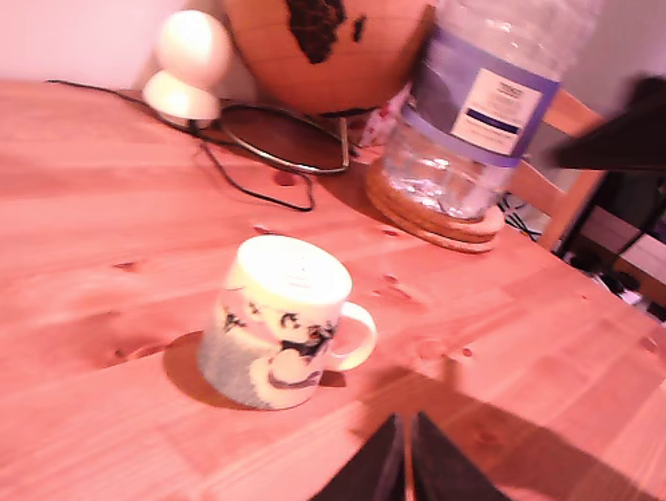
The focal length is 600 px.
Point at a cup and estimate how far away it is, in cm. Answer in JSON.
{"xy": [265, 350], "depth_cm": 35.4}
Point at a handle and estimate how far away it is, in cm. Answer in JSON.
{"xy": [340, 361], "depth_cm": 42.4}
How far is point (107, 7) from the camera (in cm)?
65.7
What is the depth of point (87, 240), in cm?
45.4
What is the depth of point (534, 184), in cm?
110.8
